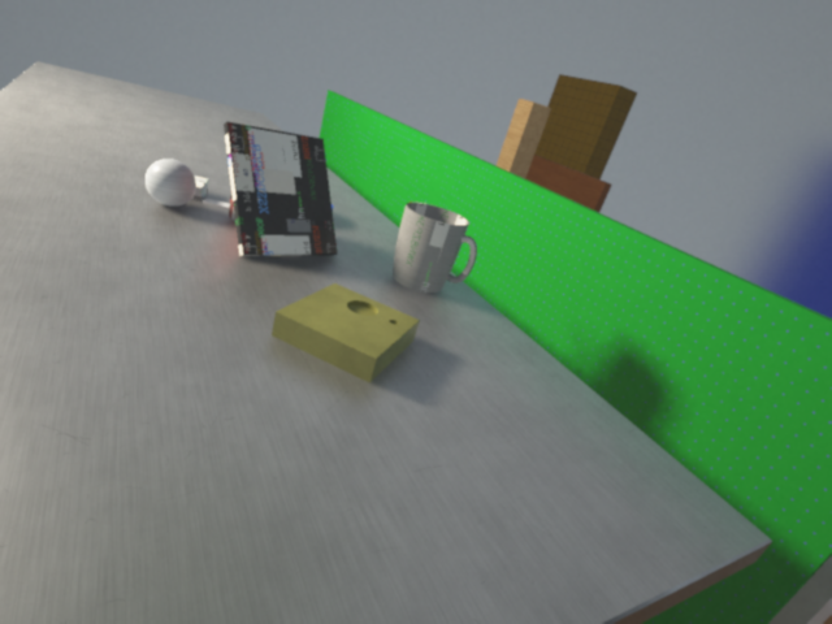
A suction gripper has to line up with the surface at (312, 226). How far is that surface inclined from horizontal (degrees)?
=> 56
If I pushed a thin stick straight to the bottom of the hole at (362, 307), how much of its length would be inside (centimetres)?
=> 0.6
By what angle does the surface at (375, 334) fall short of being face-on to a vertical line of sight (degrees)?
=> 0
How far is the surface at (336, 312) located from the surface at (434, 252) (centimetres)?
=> 21.0
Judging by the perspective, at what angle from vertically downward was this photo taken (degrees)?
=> 66
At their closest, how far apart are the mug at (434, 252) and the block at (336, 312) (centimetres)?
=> 13.6
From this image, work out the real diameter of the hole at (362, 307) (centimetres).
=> 3.5
